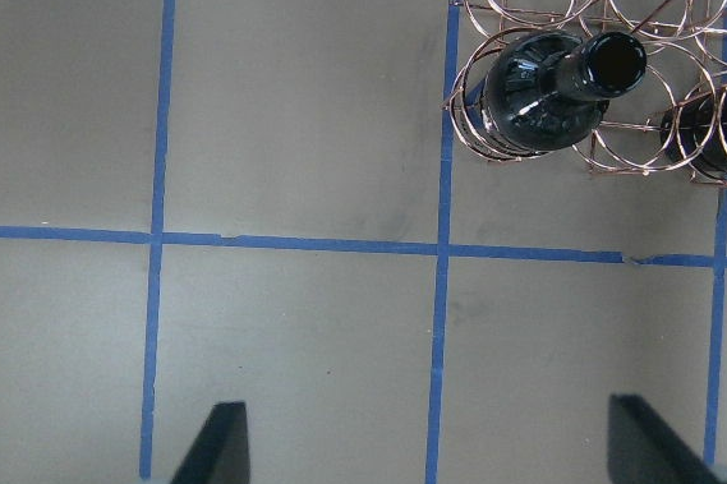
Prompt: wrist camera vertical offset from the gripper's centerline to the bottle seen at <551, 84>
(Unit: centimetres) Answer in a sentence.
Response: In the gripper's frame, the bottle seen at <551, 84> sits relative to its pointing line, up or down, at 10.1 cm up.

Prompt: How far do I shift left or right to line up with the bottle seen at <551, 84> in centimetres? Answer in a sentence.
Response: Centering the tool tip on the bottle seen at <551, 84> calls for a sideways translation of 7.6 cm to the right.

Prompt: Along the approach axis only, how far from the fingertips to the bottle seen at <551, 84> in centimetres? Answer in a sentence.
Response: The gripper's remaining advance to be level with the bottle seen at <551, 84> is 15.3 cm.

